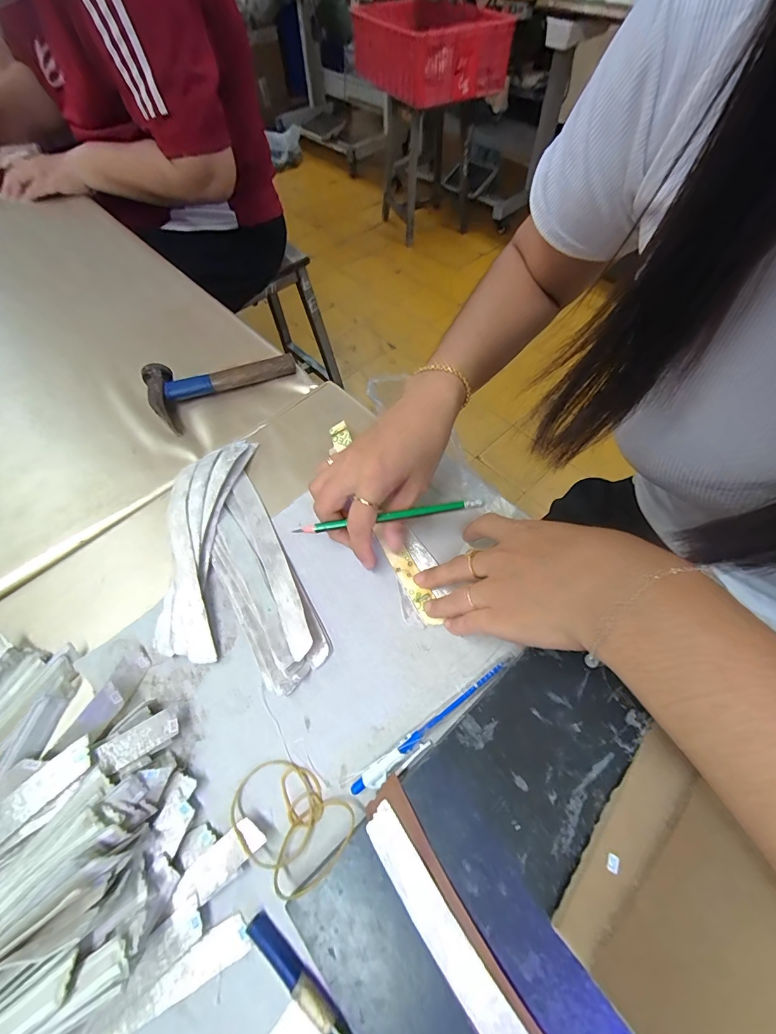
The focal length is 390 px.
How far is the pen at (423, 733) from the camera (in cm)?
26.8
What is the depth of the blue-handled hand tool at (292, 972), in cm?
20.6
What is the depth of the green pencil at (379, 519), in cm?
30.4
